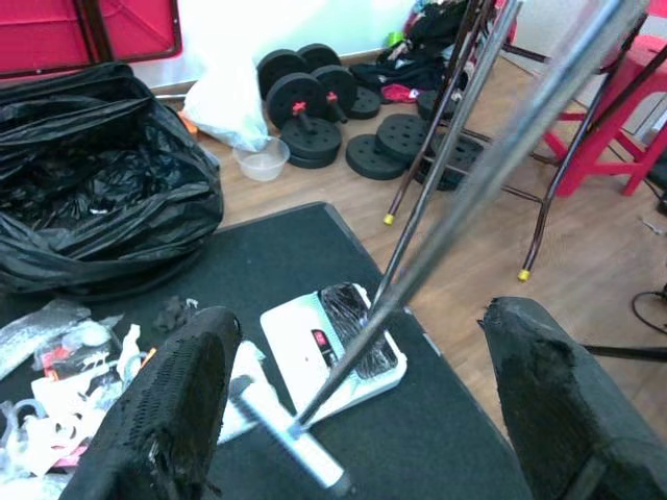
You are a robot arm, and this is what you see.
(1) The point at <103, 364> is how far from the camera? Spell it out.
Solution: Thirty-two inches.
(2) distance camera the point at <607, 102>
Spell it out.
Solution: Forty-four inches.
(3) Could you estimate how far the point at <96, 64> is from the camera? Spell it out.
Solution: Forty-five inches.
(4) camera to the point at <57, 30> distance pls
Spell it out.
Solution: Forty-two inches.
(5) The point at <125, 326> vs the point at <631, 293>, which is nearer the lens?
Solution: The point at <125, 326>.
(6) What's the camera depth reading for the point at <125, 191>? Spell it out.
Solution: Forty inches.
